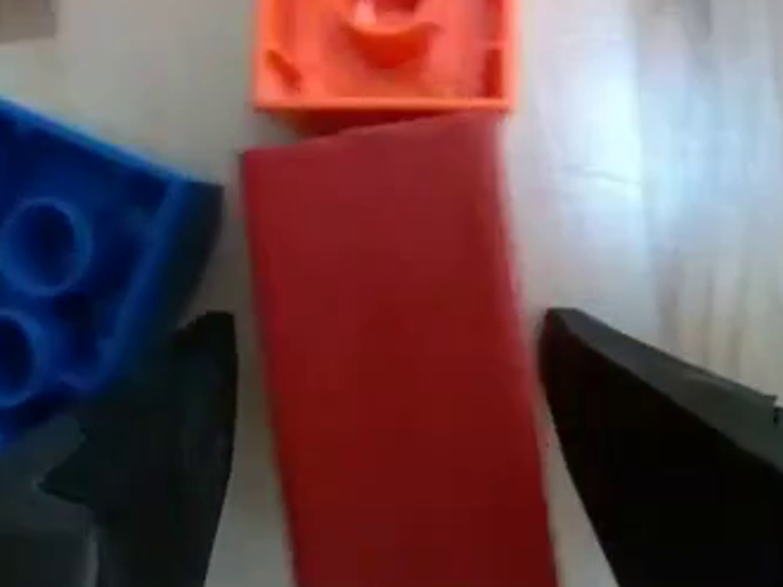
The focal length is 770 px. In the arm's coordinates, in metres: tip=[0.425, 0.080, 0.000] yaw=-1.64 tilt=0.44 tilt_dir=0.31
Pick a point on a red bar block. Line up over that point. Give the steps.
Red bar block: at (400, 375)
Going straight down, the gripper lands at: (403, 346)
Offset right in the image ~ 0.002 m
Offset up in the image ~ 0.000 m
Image right, in the arm's axes = (cos(yaw), sin(yaw)) = (cos(-1.64), sin(-1.64)) = (-0.069, -0.998)
Image up, in the arm's axes = (-sin(yaw), cos(yaw)) = (0.998, -0.069)
Move = offset right * image right + offset up * image up = 0.002 * (-0.069, -0.998) + 0.000 * (0.998, -0.069) = (0.000, -0.002) m
Target = tip + move = (0.425, 0.080) + (0.000, -0.002) = (0.425, 0.078) m
Distance to move = sqrt(0.000**2 + (-0.002)**2) = 0.002 m
Lined up to begin with (within 0.02 m)? 0.002 < 0.02, so yes
